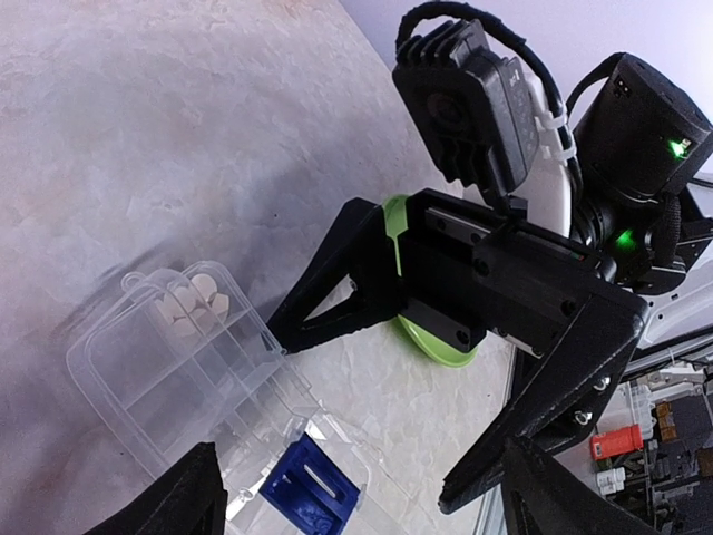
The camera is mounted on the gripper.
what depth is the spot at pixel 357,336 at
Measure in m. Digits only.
0.243
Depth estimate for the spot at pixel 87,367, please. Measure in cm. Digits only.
11.8
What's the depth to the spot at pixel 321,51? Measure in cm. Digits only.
36.7
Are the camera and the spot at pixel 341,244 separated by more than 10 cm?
yes
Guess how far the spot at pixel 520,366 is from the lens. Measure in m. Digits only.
0.436
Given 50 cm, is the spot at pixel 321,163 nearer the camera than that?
yes
